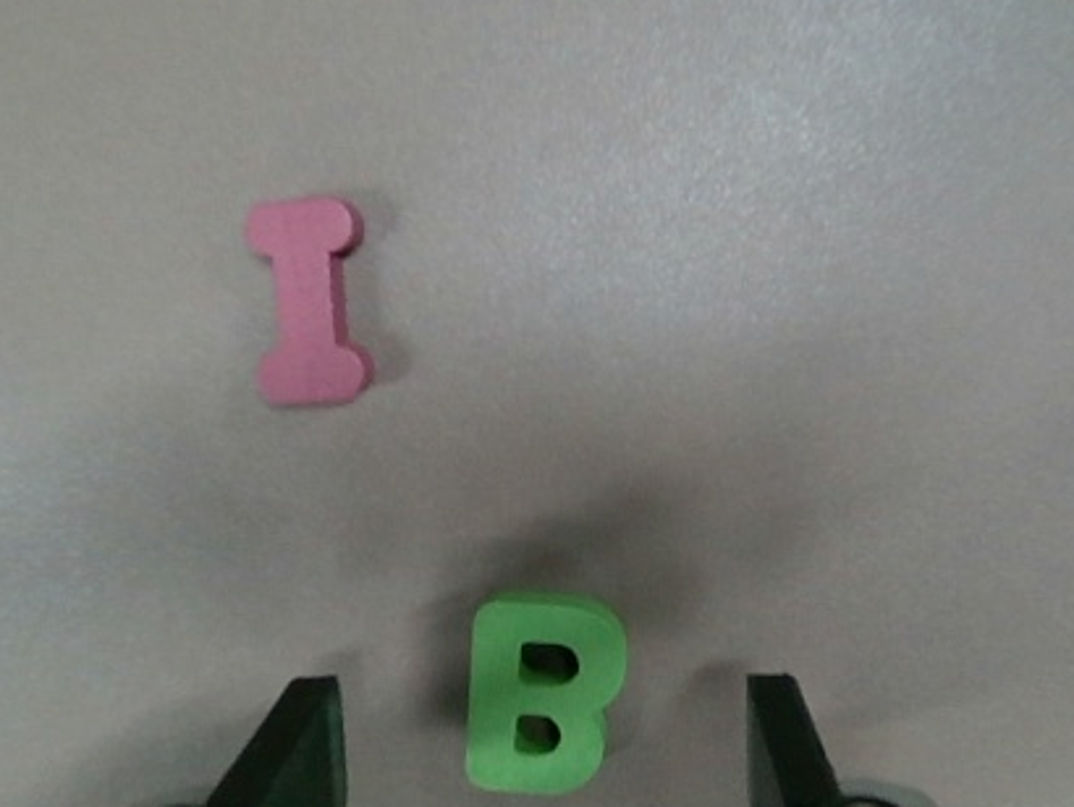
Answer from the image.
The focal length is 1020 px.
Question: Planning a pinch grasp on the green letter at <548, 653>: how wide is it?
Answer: 2.3 cm

